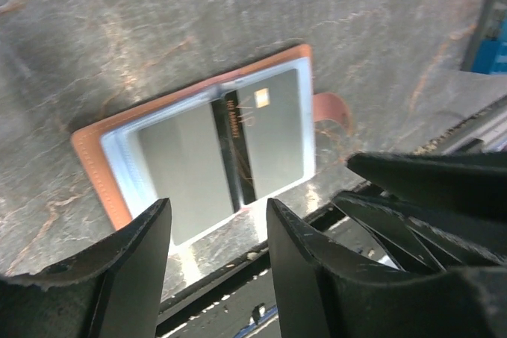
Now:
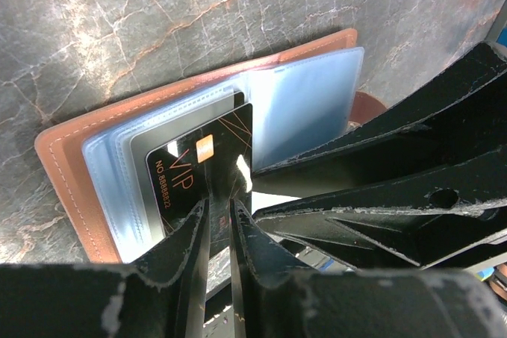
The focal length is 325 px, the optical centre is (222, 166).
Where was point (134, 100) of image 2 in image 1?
[121, 114]
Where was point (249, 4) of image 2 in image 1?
[201, 44]
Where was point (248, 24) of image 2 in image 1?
[203, 59]
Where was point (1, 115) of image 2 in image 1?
[35, 125]
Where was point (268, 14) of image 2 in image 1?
[219, 50]
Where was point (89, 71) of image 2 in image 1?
[89, 96]
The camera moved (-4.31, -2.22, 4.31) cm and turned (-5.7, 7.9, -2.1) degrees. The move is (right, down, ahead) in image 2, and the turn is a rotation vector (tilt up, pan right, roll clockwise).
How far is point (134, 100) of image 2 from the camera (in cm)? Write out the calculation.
Same point in image 1: (121, 114)
Lens distortion: small
Without the rotation = (121, 114) rotated by (5.7, -7.9, 2.1) degrees = (69, 71)
Shift in x = 69 - 134 = -65 px
Pixels from centre = 69 - 222 = -153 px
Depth = (focal length × move right - pixels from centre × move ahead) / shift = (325 × (-4.31) - (-153) × 4.31) / (-65) = (-1400.75 - (-659.43)) / (-65) = -741.32 / (-65) = 11.4 cm
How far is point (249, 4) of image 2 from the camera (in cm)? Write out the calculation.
Same point in image 1: (201, 44)
Lens distortion: small
Without the rotation = (201, 44) rotated by (5.7, -7.9, 2.1) degrees = (159, 1)
Shift in x = 159 - 249 = -90 px
Pixels from centre = 159 - 222 = -63 px
Depth = (focal length × move right - pixels from centre × move ahead) / shift = (325 × (-4.31) - (-63) × 4.31) / (-90) = (-1400.75 - (-271.53)) / (-90) = -1129.22 / (-90) = 12.5 cm
